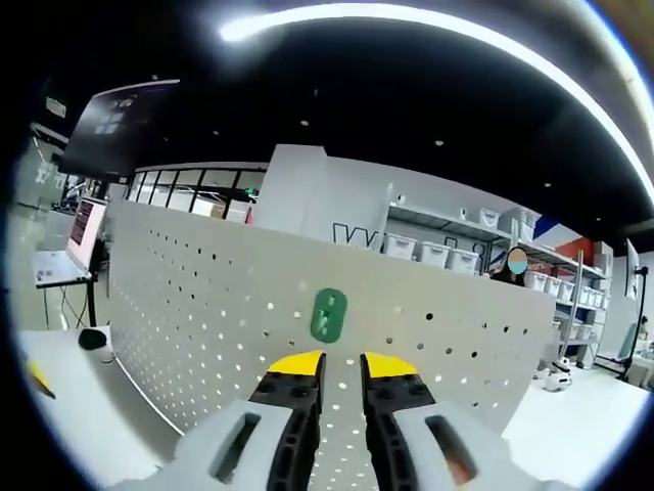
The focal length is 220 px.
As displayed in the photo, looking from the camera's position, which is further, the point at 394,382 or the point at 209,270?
the point at 209,270

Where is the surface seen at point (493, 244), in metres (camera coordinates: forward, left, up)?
(2.294, -2.027, 0.069)

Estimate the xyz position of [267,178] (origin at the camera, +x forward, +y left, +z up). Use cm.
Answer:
(279.4, 97.8, 100.1)

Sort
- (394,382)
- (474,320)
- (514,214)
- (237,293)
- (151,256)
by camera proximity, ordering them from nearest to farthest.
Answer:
(394,382) → (474,320) → (237,293) → (151,256) → (514,214)

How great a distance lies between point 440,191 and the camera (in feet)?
8.258

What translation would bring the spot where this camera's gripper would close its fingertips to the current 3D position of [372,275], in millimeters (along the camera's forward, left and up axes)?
(36, -16, 36)

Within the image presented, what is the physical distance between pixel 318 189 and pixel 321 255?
2.672m

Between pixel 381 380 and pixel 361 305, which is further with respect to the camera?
pixel 361 305

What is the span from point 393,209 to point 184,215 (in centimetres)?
204.4

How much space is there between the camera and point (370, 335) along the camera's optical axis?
0.159 m

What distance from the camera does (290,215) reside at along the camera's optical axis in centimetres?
267.3

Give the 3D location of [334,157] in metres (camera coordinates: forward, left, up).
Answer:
(2.828, 0.038, 1.301)

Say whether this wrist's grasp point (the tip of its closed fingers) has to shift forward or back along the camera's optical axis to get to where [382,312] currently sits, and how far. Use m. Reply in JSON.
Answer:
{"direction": "forward", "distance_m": 0.031}

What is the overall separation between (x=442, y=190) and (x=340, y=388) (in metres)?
2.873

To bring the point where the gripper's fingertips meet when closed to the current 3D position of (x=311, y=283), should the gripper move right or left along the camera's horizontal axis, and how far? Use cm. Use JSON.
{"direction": "left", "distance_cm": 3.2}

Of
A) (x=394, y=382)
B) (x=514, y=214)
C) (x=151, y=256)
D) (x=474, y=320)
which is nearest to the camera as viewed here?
(x=394, y=382)

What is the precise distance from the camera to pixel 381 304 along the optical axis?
0.160m

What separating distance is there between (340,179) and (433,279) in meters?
2.723

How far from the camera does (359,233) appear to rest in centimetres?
258.3

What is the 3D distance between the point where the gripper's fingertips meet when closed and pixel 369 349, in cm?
4.1

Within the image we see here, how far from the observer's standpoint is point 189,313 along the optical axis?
0.196 m

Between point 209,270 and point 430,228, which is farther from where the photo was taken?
point 430,228

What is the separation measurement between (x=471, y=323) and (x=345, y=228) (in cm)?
248.6

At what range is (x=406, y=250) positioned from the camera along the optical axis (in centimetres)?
198.3

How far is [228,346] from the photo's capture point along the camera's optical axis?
0.182m

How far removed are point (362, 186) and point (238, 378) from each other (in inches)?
105.91

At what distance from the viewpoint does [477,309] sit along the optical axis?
0.144m
